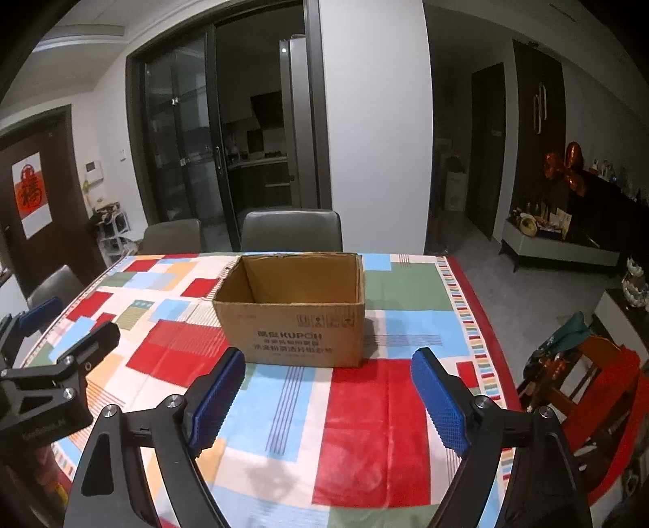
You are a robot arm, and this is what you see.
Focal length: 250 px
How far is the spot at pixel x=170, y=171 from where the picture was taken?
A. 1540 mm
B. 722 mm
A.
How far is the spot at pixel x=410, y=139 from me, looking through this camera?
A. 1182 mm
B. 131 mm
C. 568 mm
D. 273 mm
A.
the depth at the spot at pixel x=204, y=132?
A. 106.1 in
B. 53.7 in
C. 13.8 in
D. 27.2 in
B.
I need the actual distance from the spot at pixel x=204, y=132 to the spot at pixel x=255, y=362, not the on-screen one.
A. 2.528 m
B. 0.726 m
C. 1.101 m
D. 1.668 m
D.
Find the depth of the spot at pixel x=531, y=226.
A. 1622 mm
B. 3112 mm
A.
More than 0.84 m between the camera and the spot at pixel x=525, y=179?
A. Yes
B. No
A.
